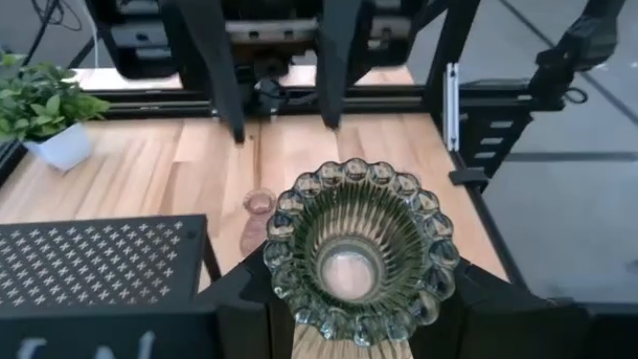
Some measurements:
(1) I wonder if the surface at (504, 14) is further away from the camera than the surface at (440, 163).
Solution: Yes.
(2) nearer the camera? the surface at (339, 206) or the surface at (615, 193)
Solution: surface at (339, 206)
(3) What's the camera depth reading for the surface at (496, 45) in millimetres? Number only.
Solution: 2674
